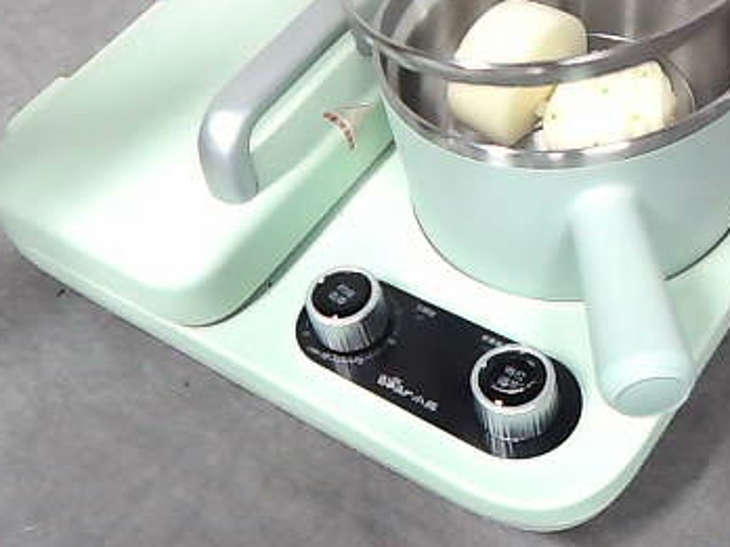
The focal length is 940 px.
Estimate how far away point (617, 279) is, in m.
0.324
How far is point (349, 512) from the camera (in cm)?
42.3
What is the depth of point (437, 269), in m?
0.424
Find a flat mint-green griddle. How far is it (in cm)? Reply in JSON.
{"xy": [154, 137], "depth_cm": 45.2}
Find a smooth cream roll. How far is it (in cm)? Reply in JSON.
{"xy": [510, 49], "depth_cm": 38.2}
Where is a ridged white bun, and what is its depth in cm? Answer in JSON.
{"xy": [609, 101], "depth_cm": 35.6}
